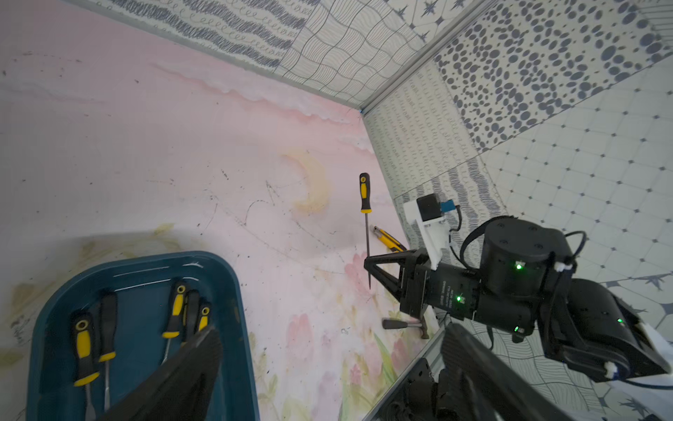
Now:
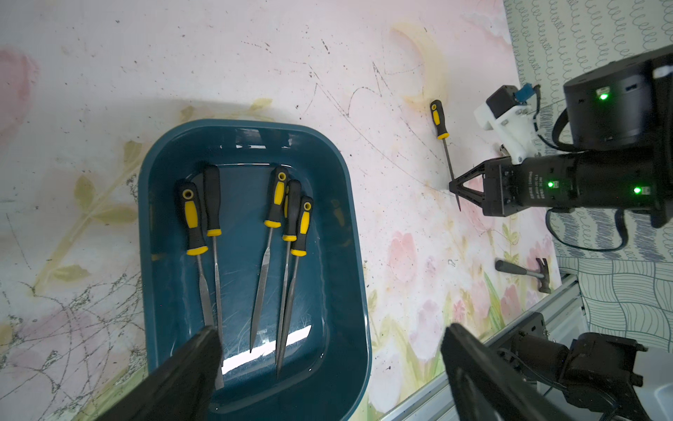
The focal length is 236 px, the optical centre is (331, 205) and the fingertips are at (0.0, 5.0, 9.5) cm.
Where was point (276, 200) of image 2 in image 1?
[175, 311]
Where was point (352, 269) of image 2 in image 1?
[243, 362]
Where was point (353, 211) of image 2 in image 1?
[242, 312]
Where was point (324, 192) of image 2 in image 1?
[222, 295]
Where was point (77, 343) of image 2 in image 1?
out of view
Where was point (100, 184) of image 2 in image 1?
out of view
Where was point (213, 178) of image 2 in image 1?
[110, 305]
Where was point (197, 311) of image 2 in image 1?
out of view
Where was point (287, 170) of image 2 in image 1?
[187, 282]
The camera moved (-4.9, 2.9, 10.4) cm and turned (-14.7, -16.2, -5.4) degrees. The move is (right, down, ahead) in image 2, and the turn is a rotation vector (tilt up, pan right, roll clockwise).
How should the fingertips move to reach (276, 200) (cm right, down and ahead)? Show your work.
In image 1: (175, 311)
Lens distortion: small, but non-square pixels can throw off triangulation
Depth by eye ≈ 24.5 cm
Right of the camera = (x - centre x) * depth / focal length = (276 - 331) * 24.5 / 236 = -5.7 cm
Down from the camera = (y - centre y) * depth / focal length = (200 - 205) * 24.5 / 236 = -0.5 cm
From the fingertips = (right, down, depth) - fingertips = (-5.7, -0.5, 24.5) - (0.0, 5.0, 9.5) = (-5.7, -5.5, 15.0) cm
Is that point where the fingertips would close? no
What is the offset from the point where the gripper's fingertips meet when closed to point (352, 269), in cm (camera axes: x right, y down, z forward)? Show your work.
In image 1: (243, 362)
Lens distortion: small
Without the rotation = (243, 362) rotated by (14.7, 16.2, 5.4) degrees = (310, 275)
Disparity in x = 310 - 352 = -42 px
Pixels from centre = 310 - 331 = -21 px
Depth = (focal length * move right - pixels from centre * move ahead) / disparity = (236 * (-4.9) - (-21) * 10.4) / (-42) = (-1156.4 - (-218.4)) / (-42) = -938 / (-42) = 22.3 cm
Right of the camera ≈ 2.0 cm
Down from the camera ≈ 5.8 cm
From the fingertips = (right, down, depth) - fingertips = (2.0, 5.8, 22.3) - (0.0, 5.0, 9.5) = (2.0, 0.8, 12.8) cm
Is that point where the fingertips would close? no
